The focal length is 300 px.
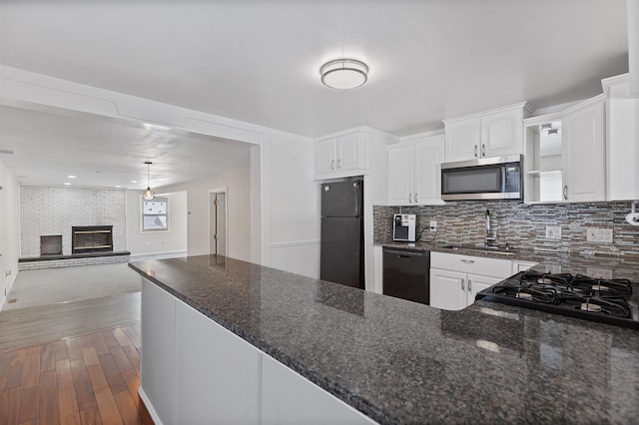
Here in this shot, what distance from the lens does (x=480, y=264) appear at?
2.79m

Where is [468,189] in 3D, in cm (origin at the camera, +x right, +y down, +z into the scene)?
(155, -24, 316)

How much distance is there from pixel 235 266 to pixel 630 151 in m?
2.78

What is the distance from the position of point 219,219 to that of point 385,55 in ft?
20.7

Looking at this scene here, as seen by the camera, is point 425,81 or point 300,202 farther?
point 300,202

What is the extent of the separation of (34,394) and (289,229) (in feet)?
8.66

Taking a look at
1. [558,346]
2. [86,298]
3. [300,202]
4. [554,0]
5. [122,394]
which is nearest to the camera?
[558,346]

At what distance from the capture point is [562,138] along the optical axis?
2.58m

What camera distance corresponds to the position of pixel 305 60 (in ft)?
6.75

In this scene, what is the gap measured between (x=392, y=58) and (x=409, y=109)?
3.57 ft

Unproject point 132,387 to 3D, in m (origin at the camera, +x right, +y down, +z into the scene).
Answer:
(-1.43, 1.34, 2.33)

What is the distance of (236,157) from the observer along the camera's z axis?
5117 millimetres

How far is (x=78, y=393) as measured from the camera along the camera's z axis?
2268 mm

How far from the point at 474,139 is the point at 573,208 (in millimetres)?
1086

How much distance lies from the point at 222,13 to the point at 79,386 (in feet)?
9.35

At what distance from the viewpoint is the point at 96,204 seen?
1006 cm

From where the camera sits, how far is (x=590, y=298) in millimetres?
1208

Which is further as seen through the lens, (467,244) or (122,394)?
(467,244)

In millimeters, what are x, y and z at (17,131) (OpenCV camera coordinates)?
(-3466, -934, 3494)

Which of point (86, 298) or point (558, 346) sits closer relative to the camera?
point (558, 346)

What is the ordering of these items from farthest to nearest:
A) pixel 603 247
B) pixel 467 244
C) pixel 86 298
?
1. pixel 86 298
2. pixel 467 244
3. pixel 603 247

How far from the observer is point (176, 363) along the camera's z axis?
156cm

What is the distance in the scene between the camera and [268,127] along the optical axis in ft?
11.9
